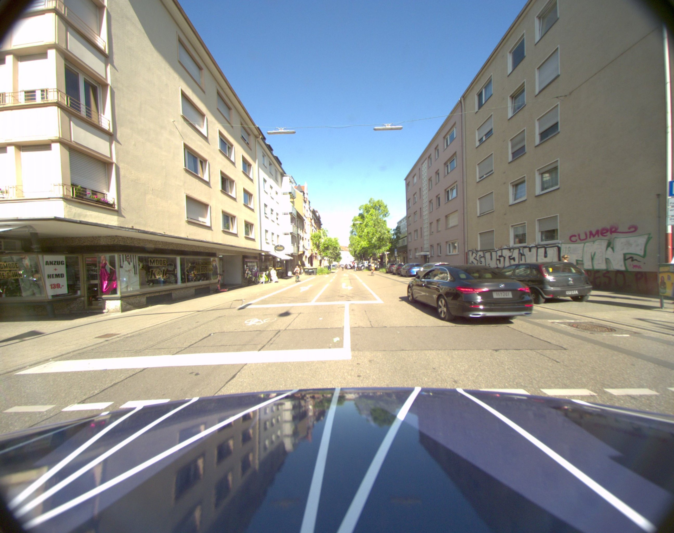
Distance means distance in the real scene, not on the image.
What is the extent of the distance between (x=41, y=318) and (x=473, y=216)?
84.0 feet

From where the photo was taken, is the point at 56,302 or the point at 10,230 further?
the point at 56,302

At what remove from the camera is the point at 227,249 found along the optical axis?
52.1 ft

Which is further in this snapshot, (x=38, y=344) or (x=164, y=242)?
(x=164, y=242)

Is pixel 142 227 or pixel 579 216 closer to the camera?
pixel 142 227

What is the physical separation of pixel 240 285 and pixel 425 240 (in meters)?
24.3

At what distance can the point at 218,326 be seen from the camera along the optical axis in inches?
279

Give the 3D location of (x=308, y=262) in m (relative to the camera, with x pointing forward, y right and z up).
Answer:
(52.86, -6.78, 1.52)

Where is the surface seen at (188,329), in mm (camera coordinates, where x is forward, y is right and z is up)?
(6871, -4344, -1747)

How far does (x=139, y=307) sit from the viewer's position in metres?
9.57

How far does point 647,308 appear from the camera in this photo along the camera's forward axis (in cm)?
726

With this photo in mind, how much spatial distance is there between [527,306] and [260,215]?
22857mm

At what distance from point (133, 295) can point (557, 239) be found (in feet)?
65.4

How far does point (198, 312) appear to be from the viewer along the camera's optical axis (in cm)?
943

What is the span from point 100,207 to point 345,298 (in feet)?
32.2

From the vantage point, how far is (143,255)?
32.4 feet

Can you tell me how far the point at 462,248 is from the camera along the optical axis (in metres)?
21.8

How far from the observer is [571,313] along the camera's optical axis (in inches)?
281

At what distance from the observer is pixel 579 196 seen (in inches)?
425

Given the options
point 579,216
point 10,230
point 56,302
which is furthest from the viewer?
point 579,216

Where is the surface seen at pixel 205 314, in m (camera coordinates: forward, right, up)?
(9.13, -5.12, -1.75)

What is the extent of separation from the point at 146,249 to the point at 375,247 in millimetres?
44861

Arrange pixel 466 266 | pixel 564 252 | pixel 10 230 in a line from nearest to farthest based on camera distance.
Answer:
pixel 10 230 < pixel 564 252 < pixel 466 266
